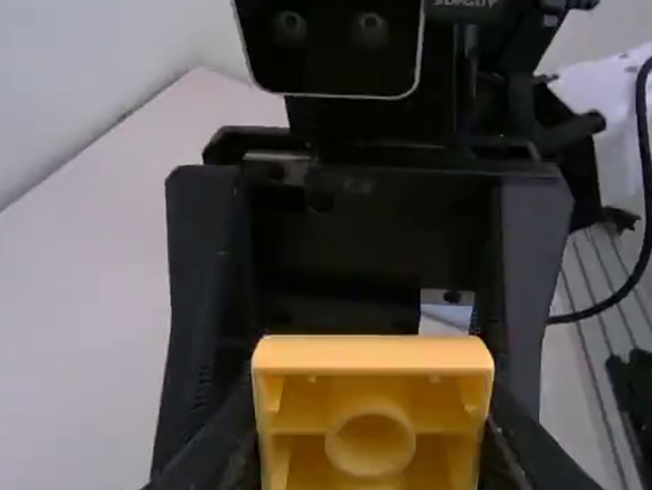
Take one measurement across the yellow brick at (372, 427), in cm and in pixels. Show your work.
Real span ≈ 3.1 cm
Edges: (256, 427), (484, 427)
Span in pixels = 484 − 256 = 228 px
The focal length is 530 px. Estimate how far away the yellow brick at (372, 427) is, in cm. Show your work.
Depth = focal length × real span ÷ span in pixels = 530 × 3.1 ÷ 228 = 7.2 cm
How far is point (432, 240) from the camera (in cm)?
15.2
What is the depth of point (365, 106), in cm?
15.1
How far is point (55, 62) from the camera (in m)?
0.575
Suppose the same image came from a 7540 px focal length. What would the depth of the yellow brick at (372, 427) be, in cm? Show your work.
Depth = focal length × real span ÷ span in pixels = 7540 × 3.1 ÷ 228 = 102.5 cm
